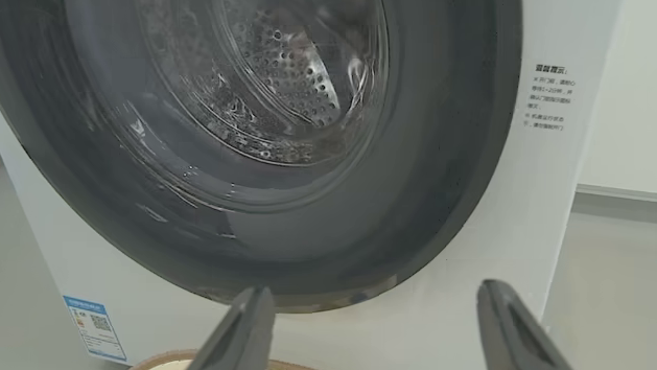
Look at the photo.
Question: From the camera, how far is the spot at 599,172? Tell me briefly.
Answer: Depth: 99.7 centimetres.

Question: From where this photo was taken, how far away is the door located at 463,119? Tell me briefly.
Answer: Roughly 34.9 centimetres from the viewpoint.

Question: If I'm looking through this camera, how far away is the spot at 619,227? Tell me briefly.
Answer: Around 101.4 centimetres.

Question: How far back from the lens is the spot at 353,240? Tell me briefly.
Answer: Roughly 43.3 centimetres from the viewpoint.

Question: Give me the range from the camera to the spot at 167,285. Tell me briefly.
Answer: Close to 60.0 centimetres.

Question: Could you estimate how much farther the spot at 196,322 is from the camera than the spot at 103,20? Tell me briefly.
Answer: About 12.3 centimetres.

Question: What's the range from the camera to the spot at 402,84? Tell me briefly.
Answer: 37.9 centimetres or so.

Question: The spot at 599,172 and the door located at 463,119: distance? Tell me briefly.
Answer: 78.7 centimetres

